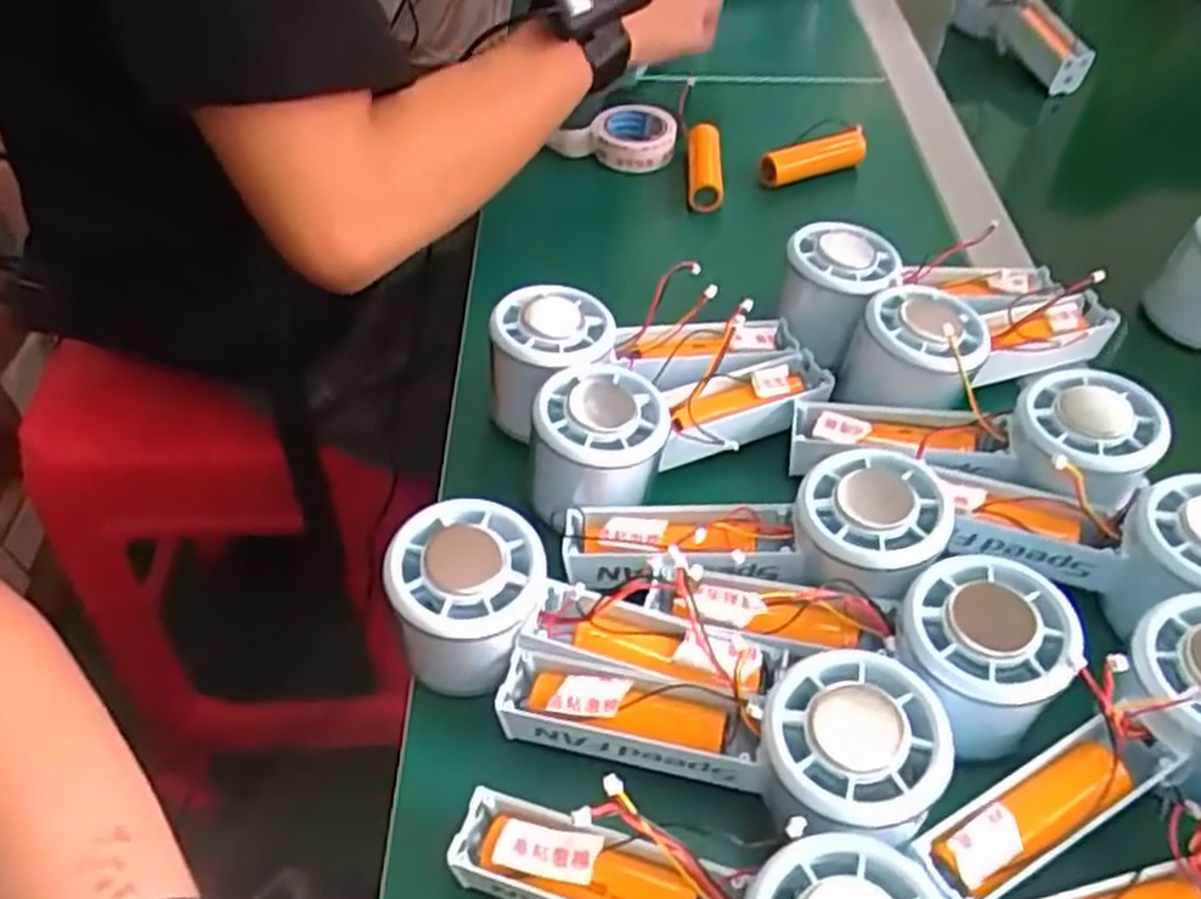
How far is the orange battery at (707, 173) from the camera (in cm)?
58.1
